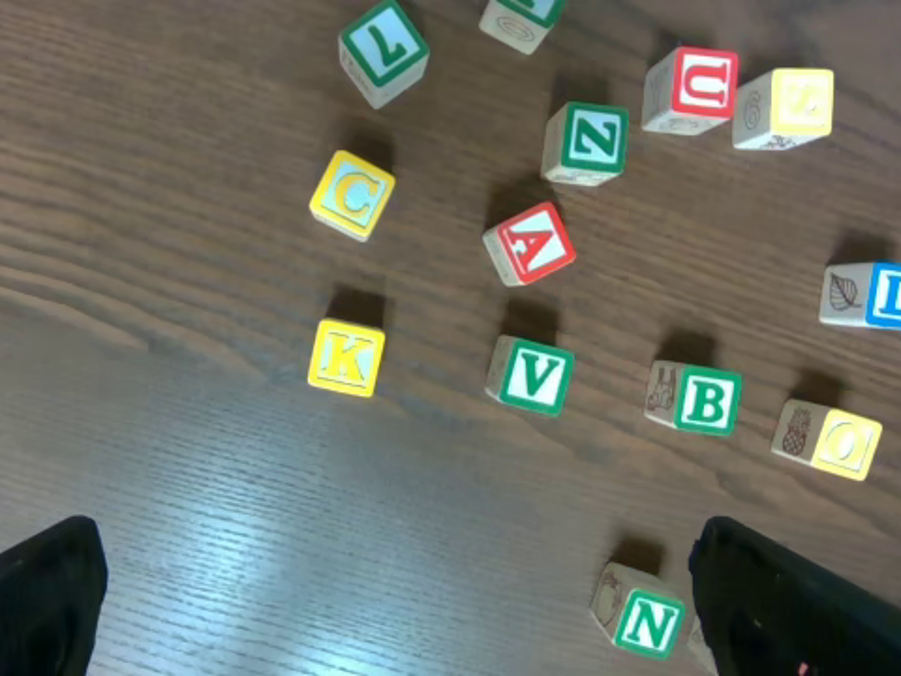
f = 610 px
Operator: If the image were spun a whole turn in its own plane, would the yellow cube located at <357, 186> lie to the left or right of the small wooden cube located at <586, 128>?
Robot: Left
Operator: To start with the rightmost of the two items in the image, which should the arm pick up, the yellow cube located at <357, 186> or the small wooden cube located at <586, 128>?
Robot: The small wooden cube
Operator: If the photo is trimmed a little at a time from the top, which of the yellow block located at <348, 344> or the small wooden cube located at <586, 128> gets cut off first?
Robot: The small wooden cube
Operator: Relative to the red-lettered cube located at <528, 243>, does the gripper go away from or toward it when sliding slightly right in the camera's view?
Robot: Toward
